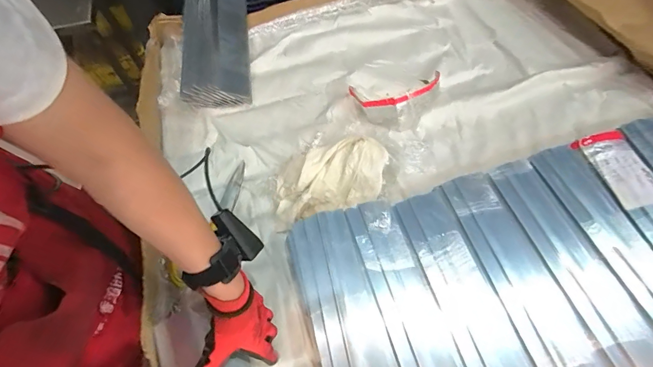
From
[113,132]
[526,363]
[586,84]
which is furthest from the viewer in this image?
[586,84]

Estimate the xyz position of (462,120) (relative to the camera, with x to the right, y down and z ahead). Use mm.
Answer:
(265, -123, 715)

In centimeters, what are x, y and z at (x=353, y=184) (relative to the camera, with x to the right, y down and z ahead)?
(4.5, 0.1, 60.6)

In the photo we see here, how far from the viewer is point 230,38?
77.8 centimetres

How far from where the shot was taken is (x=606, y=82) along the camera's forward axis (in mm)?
711

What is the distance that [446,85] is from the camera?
2.541ft

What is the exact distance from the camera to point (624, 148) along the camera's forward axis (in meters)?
0.578

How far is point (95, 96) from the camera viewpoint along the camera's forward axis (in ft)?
0.953

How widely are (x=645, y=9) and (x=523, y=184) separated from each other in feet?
1.942

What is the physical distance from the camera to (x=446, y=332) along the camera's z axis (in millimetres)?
479

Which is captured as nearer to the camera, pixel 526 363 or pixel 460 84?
pixel 526 363

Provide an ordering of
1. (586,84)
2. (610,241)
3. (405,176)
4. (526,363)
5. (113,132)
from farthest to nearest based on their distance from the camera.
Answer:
(586,84) > (405,176) > (610,241) > (526,363) > (113,132)

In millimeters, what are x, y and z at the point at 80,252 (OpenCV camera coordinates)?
(-274, 77, 408)

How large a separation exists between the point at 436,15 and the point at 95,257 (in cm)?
84.9

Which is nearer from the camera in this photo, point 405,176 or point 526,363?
point 526,363

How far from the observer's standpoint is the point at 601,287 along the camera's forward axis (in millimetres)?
485

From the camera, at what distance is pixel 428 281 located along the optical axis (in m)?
0.509

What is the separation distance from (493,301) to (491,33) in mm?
611

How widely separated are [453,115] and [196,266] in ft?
1.828

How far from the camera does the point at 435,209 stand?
557 millimetres

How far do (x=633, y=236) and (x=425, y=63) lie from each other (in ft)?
1.653

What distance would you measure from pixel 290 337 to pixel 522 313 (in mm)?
322
